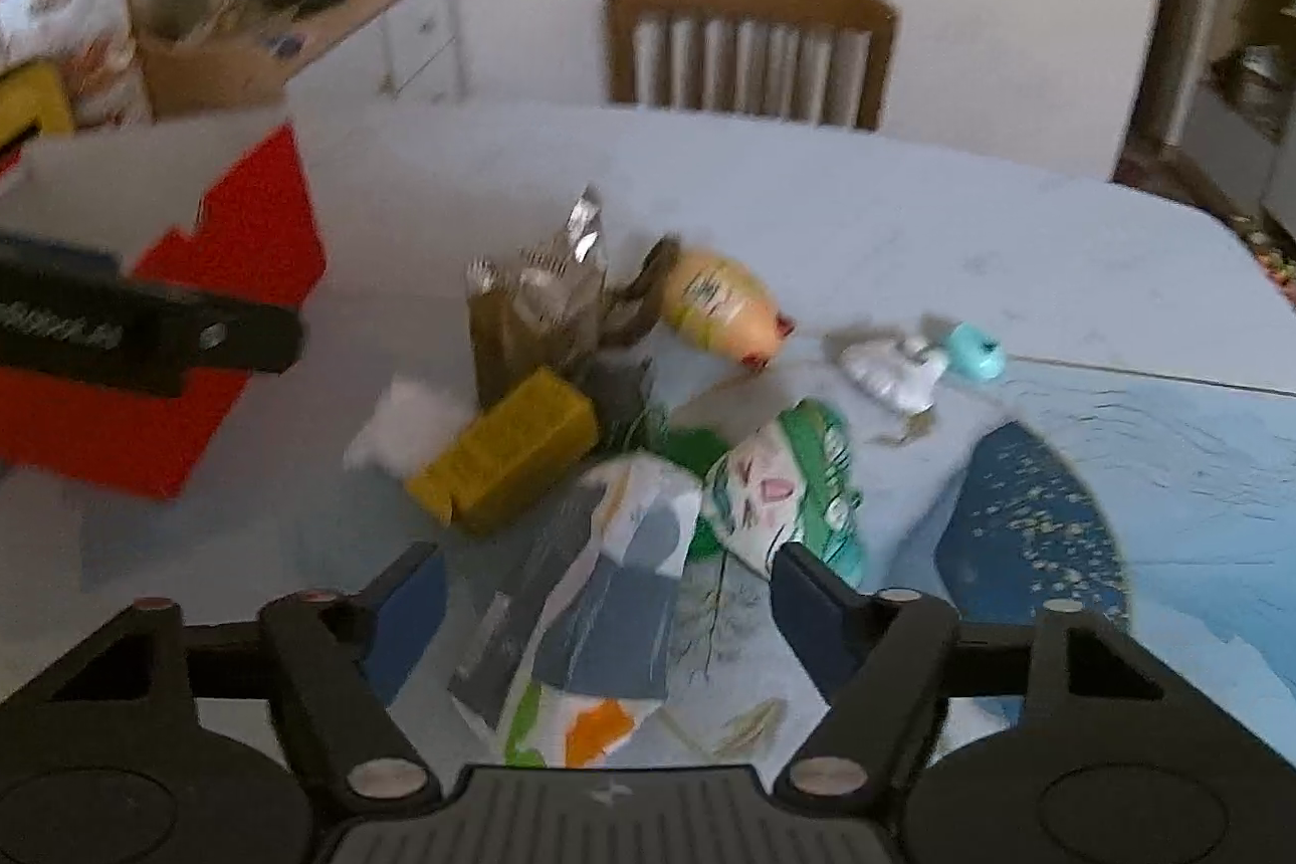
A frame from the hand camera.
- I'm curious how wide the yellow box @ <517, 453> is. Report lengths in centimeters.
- 4.4 centimeters
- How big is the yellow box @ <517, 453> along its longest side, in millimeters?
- 81 millimeters
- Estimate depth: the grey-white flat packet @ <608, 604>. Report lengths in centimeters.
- 21.5 centimeters
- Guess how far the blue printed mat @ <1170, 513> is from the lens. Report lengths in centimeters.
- 30.6 centimeters
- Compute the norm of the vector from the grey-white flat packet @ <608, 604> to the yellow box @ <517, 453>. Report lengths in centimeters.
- 10.2 centimeters
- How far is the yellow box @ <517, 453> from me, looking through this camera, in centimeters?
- 30.3 centimeters
